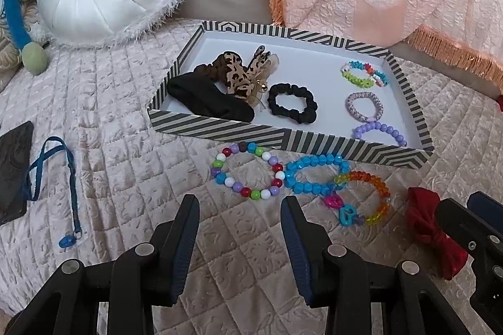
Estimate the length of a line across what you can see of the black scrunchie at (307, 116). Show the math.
True span ≈ 6.1 cm
Opposite edges: (268, 99), (317, 107)
Apparent span = √((317 − 268)² + (107 − 99)²) = 50 px
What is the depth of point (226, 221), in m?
0.22
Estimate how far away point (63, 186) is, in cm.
22.9
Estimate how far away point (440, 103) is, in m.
0.34
